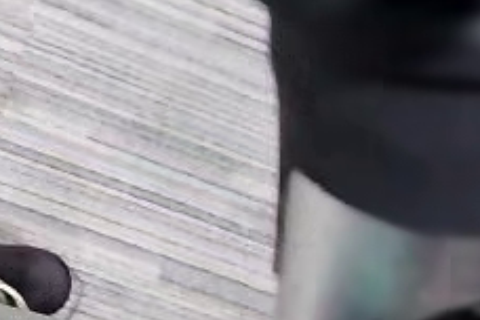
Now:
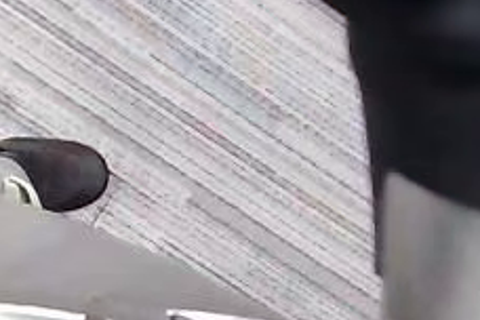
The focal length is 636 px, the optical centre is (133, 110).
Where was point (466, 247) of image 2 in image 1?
on the gripper
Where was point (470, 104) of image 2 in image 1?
on the gripper
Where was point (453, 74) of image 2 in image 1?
on the gripper
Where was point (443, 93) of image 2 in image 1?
on the gripper
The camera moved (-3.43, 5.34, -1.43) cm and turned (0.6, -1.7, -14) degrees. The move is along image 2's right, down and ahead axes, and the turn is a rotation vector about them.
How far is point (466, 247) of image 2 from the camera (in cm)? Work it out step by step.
Same point in image 1: it moves with the camera, so can't triangulate
Depth by eye ≈ 6.1 cm
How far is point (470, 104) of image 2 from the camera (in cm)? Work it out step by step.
Same point in image 1: it moves with the camera, so can't triangulate
Depth by eye ≈ 5.4 cm
